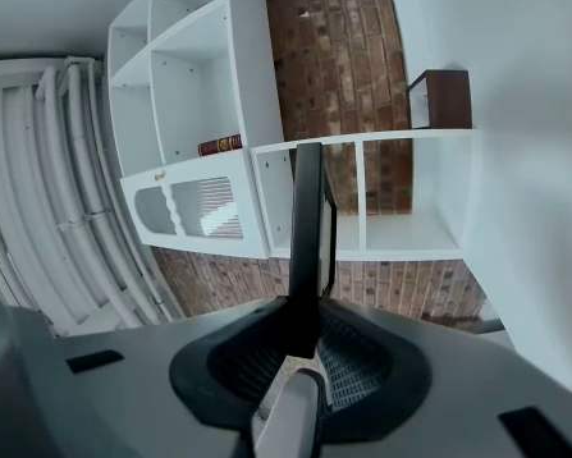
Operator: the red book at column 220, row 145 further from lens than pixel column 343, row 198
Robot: No
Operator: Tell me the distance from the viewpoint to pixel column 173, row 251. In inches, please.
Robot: About 50.0 in
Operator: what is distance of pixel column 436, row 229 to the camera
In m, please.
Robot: About 0.447 m
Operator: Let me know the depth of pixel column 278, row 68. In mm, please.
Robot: About 565 mm
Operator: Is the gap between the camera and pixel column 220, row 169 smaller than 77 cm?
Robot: Yes
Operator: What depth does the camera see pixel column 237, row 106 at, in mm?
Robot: About 390 mm
